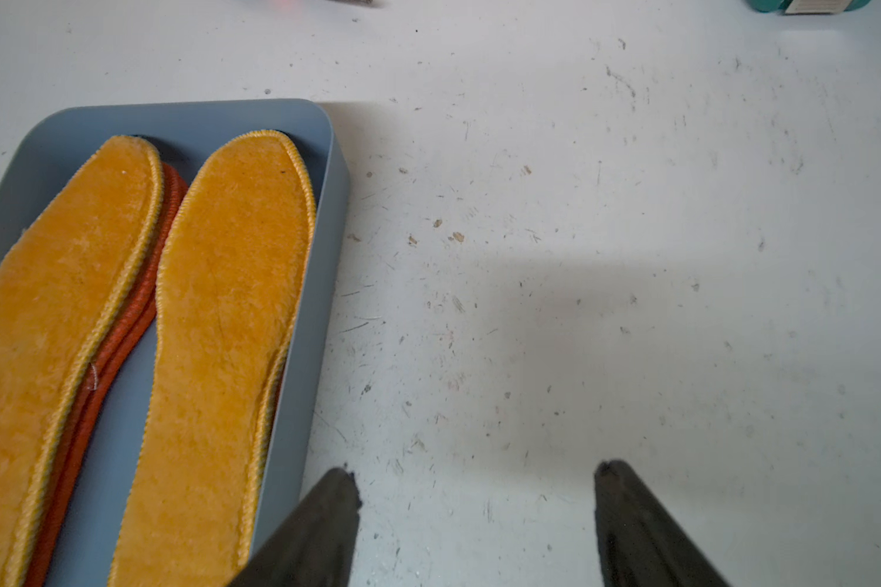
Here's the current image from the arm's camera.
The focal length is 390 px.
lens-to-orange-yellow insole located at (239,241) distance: 0.20 m
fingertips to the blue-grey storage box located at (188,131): 0.25 m
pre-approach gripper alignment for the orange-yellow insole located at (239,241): left 0.12 m / up 0.01 m
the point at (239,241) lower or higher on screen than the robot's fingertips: higher
